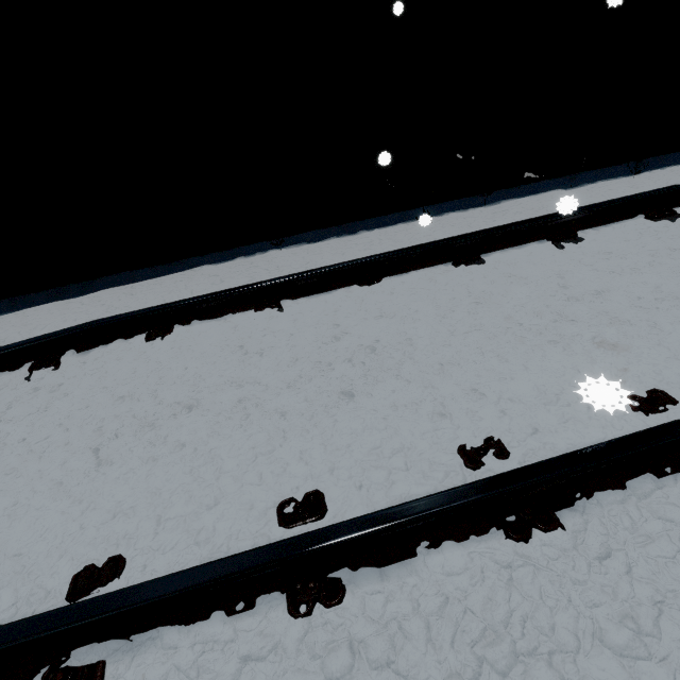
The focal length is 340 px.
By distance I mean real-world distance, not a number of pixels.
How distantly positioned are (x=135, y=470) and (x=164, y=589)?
80 cm

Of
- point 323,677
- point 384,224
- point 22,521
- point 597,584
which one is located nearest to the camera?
point 323,677

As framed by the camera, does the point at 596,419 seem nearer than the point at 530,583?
No

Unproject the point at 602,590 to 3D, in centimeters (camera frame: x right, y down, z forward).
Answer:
(89, 85, 115)

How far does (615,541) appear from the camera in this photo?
4.12ft

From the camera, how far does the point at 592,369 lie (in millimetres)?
1877

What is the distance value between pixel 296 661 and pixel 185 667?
366 millimetres

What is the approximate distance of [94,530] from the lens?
150 cm

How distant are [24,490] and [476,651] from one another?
2.19 metres

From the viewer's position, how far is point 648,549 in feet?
4.01

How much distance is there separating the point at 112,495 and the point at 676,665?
2247 millimetres

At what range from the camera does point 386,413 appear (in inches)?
71.2

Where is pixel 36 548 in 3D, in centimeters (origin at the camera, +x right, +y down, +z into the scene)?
(-133, 91, 149)

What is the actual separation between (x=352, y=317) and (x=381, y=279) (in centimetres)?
54

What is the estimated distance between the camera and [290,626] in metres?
1.17

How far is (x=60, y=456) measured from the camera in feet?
6.26

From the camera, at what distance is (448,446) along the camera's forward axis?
1.62 metres

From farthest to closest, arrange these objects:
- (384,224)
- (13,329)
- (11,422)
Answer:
(384,224) → (13,329) → (11,422)

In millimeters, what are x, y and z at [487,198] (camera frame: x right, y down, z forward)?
(1968, -1897, 4547)

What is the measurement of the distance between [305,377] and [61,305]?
3.23 metres

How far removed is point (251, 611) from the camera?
122 cm

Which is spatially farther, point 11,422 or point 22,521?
point 11,422

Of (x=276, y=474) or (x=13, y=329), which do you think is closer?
(x=276, y=474)
